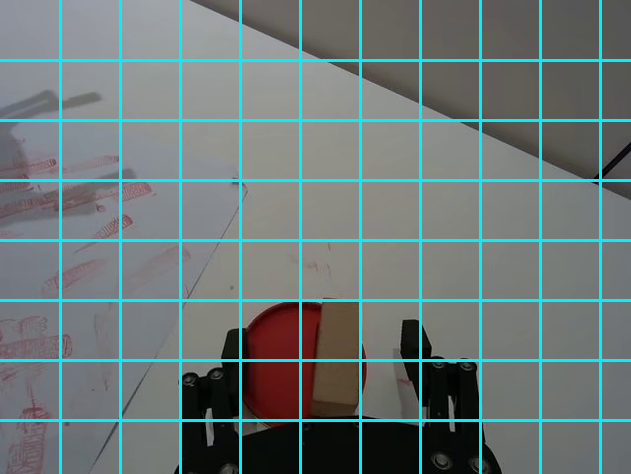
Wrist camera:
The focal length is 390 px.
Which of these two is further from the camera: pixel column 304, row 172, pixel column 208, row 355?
Pixel column 304, row 172
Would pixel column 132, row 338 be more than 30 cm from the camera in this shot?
No
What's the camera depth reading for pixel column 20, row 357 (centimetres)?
Around 19.0 cm
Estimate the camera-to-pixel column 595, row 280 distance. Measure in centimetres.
Around 25.5 cm
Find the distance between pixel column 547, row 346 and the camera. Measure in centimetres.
Around 22.7 cm
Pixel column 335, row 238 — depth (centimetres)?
Around 24.6 cm
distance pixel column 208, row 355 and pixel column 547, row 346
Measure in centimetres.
Around 19.4 cm
